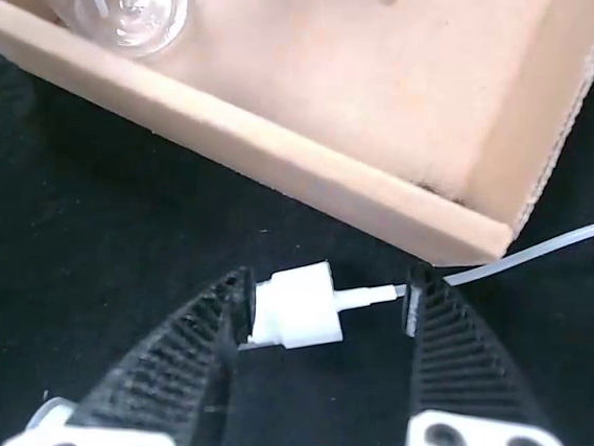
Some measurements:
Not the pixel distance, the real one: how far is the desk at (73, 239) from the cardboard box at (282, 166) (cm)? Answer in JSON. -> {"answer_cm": 7.9}
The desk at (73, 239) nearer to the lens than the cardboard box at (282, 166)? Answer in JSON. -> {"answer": false}
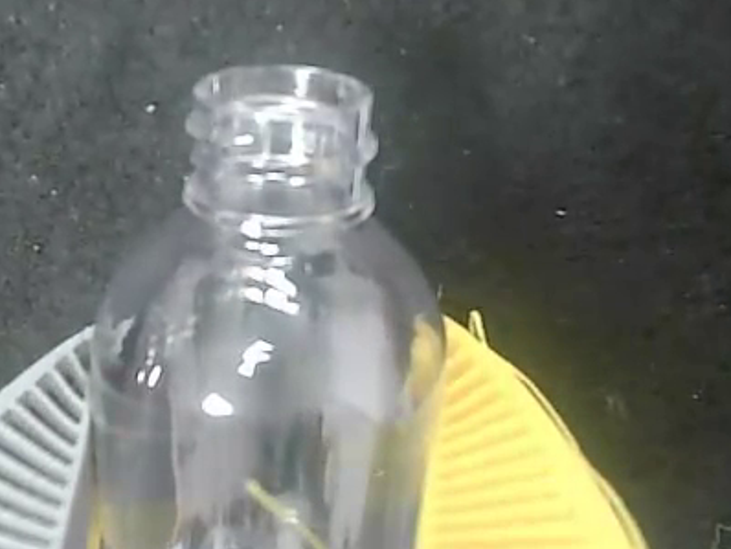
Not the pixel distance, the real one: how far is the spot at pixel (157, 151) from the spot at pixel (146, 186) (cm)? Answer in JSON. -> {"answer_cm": 0.6}
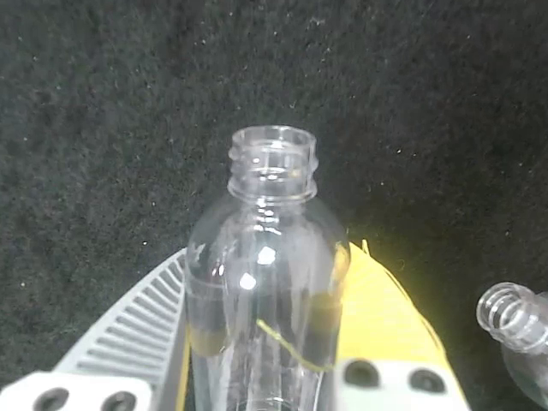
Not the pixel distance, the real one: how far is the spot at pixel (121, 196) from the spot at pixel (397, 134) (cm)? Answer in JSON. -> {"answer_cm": 9.8}
